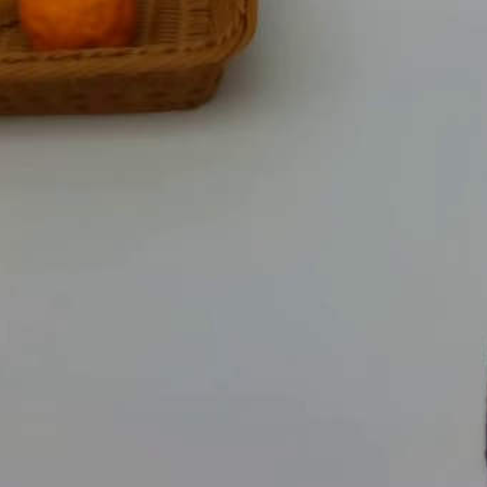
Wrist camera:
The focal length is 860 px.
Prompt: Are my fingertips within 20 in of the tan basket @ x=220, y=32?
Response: yep

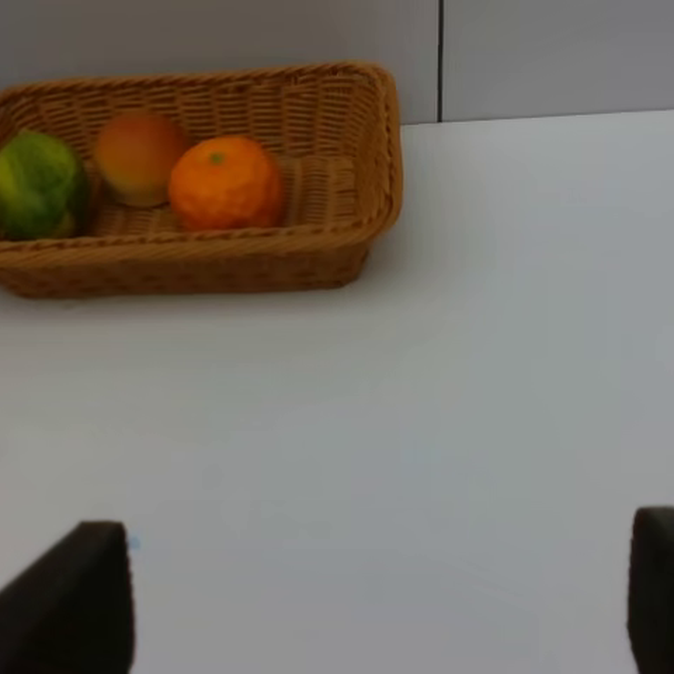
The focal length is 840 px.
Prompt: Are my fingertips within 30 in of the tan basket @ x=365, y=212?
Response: yep

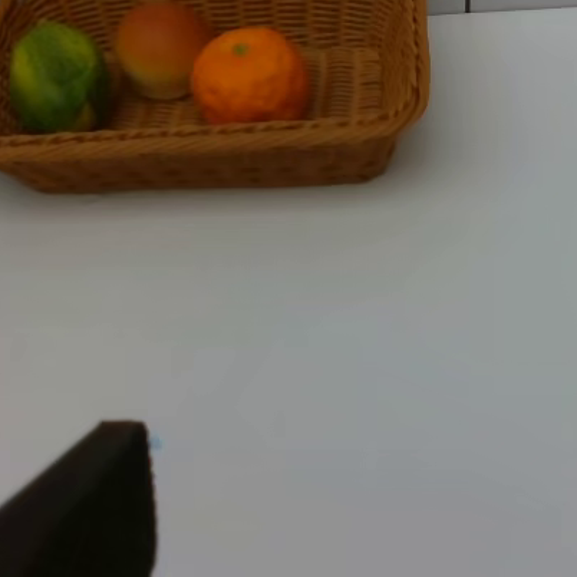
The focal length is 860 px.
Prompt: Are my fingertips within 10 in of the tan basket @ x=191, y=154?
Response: nope

